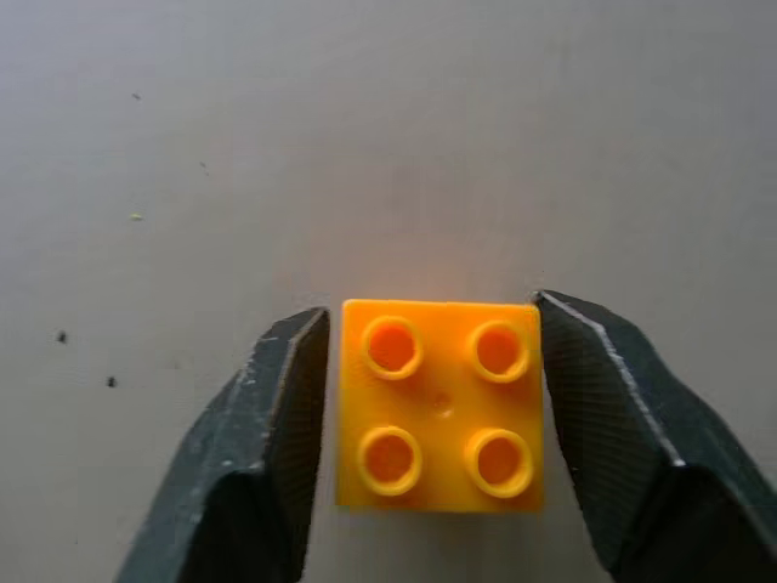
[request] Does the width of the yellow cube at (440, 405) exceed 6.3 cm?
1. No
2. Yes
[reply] 1. No
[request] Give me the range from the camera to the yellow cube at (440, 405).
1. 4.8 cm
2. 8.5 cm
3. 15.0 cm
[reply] 2. 8.5 cm
